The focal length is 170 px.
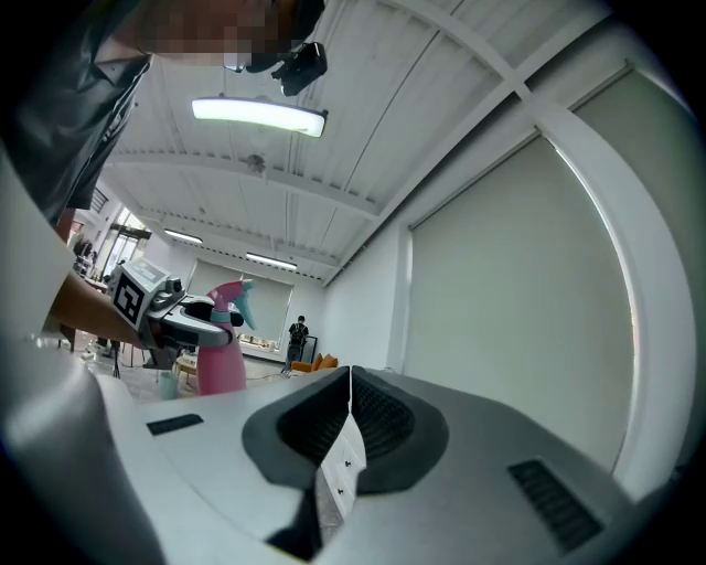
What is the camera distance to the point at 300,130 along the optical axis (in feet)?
3.156

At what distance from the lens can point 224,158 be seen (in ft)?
4.668

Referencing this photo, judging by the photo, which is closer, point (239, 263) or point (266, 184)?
point (266, 184)

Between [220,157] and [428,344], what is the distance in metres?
2.966

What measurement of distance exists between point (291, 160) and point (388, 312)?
1887 mm

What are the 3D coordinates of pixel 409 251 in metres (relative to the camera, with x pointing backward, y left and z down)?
(-1.735, -0.618, -0.338)

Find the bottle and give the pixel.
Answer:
(221, 355)

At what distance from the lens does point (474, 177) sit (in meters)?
1.033

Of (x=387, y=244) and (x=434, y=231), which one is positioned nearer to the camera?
(x=434, y=231)

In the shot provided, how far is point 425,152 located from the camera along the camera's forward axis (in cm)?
119.1

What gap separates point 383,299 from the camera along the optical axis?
171.5cm

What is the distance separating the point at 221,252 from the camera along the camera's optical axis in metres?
4.314

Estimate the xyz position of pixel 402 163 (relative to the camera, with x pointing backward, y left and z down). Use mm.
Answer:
(-1405, -486, -1166)

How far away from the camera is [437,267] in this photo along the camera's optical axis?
1329 mm

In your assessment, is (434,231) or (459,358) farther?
(434,231)

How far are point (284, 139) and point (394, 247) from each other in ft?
5.261

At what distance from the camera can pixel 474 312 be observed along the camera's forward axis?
90.7cm

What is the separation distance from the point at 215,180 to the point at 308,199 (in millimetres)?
1421
